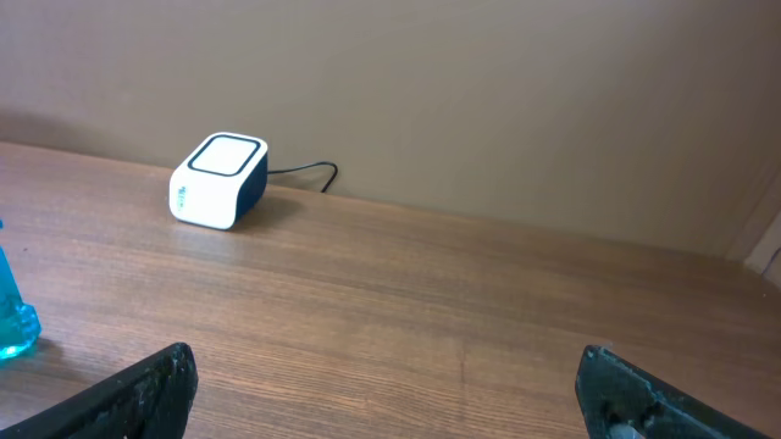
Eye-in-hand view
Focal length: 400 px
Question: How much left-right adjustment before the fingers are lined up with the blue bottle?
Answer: 0.265 m left, roughly.

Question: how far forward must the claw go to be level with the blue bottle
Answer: I'd say 0.152 m.

